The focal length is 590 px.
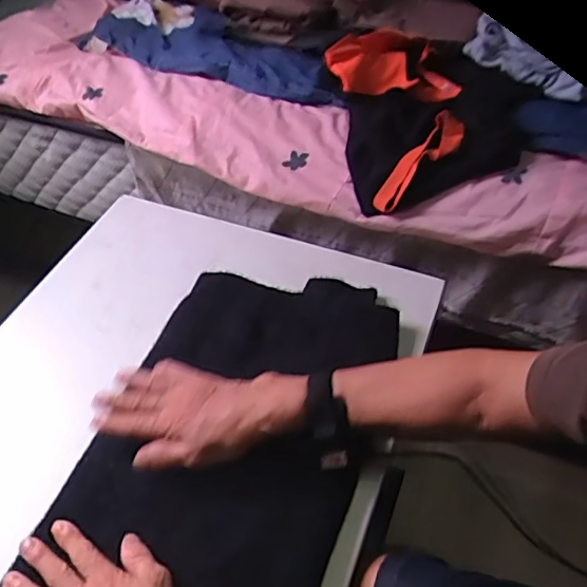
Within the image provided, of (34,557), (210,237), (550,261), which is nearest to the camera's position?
(34,557)

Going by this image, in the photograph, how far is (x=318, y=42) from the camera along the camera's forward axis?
95.4 centimetres

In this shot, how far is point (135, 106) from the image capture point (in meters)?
0.848

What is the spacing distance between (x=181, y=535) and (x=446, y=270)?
47.3cm

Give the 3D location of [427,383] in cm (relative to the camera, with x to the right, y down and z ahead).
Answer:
(11.3, 7.7, 50.2)

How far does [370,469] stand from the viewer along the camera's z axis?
560 mm

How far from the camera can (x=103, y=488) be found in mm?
560

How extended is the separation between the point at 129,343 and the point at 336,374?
0.976 ft

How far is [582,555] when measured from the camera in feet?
2.957

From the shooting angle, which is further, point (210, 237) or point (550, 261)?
point (210, 237)

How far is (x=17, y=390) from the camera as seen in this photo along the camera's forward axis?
0.672m

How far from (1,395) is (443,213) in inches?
22.02

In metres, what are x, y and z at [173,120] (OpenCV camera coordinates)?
(-0.169, -0.244, 0.835)

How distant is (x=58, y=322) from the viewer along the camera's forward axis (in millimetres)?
712

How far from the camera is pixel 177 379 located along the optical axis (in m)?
0.582

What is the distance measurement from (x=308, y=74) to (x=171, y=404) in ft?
1.720

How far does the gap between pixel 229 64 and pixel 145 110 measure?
0.144m

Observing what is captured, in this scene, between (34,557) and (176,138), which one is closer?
(34,557)

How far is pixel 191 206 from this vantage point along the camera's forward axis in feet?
2.937

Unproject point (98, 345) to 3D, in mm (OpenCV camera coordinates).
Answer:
(-235, 63, 714)

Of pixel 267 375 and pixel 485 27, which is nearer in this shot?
pixel 267 375

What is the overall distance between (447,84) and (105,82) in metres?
0.493

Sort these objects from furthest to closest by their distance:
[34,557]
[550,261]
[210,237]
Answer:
[210,237], [550,261], [34,557]
